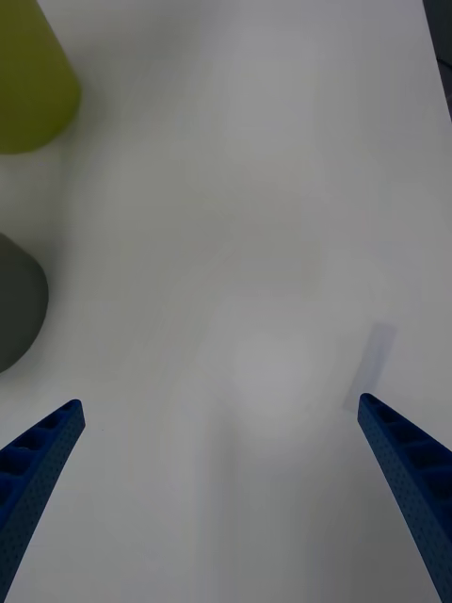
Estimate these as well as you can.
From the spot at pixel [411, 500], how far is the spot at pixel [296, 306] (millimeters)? Approximately 257 millimeters.
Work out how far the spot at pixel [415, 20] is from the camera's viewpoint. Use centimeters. Approximately 44.0 centimeters.
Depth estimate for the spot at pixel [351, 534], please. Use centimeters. Approximately 28.3 centimeters.
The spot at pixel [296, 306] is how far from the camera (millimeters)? Approximately 355 millimeters.
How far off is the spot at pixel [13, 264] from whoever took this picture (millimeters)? Approximately 363 millimeters.
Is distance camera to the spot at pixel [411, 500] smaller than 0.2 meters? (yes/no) Yes.
